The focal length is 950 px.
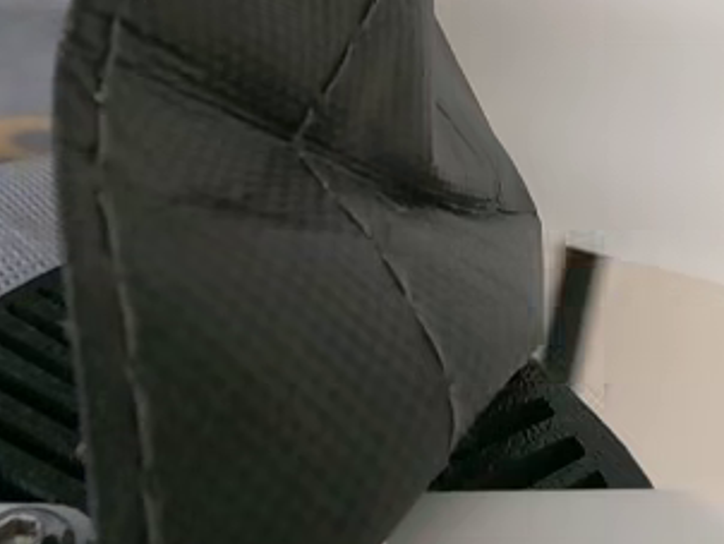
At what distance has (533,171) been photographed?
41.7cm

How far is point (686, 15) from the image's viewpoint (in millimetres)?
316

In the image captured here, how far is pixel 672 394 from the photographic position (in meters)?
0.422

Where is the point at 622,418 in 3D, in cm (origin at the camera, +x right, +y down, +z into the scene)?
(11.1, 6.2, 41.8)

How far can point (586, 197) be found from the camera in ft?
1.379

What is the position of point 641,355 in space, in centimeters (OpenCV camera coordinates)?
(12.3, 3.6, 43.1)

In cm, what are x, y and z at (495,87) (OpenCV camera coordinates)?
(5.3, -7.4, 37.5)

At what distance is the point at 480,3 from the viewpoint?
33.8cm

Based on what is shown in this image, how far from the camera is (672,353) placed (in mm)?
431

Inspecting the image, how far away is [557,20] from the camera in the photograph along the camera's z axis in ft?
1.097

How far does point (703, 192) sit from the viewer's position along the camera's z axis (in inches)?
15.47

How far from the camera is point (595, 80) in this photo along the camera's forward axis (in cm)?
35.6
